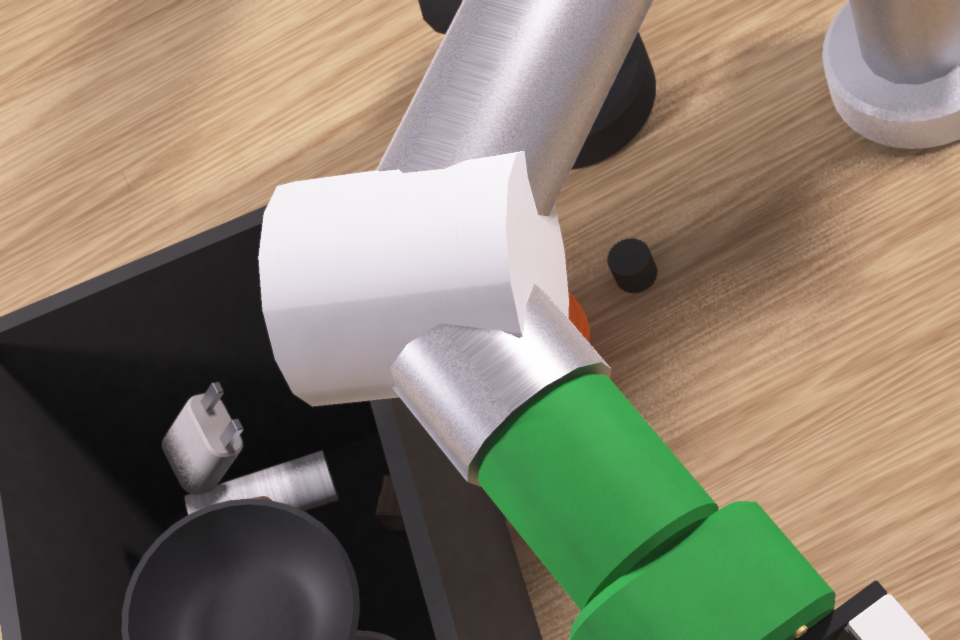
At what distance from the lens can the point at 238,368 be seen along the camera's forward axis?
1.051 m

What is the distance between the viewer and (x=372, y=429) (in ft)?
3.722

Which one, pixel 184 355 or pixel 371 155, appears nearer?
pixel 184 355

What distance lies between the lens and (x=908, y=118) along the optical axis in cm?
110.1

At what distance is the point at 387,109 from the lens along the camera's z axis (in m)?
1.259

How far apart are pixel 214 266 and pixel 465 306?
0.344 metres

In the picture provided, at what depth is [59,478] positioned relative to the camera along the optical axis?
100.9 cm

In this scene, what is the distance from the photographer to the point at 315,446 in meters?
1.133

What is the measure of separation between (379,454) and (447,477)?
0.595 ft

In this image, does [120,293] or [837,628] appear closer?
[837,628]

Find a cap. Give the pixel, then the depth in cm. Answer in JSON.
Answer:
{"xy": [632, 265], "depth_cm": 112.2}

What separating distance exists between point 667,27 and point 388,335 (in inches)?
23.86

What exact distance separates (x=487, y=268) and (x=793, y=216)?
512 mm

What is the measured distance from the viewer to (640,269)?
1119mm

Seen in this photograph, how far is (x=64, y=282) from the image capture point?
1.268 metres

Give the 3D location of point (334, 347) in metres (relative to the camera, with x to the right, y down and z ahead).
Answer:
(-0.050, 0.009, 0.673)

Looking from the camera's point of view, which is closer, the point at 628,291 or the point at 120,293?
the point at 120,293

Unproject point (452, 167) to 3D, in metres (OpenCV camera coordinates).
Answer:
(-0.009, -0.052, 0.678)
